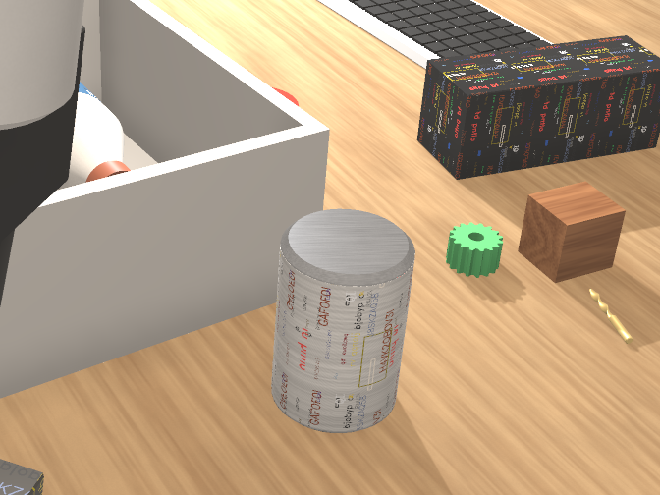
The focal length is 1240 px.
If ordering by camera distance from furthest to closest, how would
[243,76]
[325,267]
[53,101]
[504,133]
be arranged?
1. [504,133]
2. [243,76]
3. [325,267]
4. [53,101]

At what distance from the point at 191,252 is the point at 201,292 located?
33 mm

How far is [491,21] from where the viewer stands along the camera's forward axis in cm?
120.3

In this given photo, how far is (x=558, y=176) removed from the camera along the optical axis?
98.6 cm

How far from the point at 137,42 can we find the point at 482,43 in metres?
0.368

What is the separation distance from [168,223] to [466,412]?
8.17 inches

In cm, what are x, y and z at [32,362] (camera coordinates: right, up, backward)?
(-17.2, -6.7, -71.4)

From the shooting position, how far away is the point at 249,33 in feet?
3.864

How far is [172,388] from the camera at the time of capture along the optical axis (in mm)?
732

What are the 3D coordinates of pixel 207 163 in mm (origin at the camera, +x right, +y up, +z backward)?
(-71, 49, -720)

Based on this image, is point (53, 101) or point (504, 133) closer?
point (53, 101)

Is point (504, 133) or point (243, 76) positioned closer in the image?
point (243, 76)

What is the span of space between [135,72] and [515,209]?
306 mm

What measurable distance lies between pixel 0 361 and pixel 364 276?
21.6cm

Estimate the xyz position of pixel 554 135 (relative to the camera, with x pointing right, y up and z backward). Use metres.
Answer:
(0.177, 0.089, -0.985)

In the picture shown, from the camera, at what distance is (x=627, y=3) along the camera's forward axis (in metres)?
1.315

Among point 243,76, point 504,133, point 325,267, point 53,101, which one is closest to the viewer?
point 53,101

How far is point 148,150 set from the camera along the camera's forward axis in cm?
95.8

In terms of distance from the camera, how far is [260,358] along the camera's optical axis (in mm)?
762

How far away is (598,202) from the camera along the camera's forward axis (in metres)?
0.861

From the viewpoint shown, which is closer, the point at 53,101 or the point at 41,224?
the point at 53,101

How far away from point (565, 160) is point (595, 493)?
0.382 meters

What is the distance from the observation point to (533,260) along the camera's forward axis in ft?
2.866
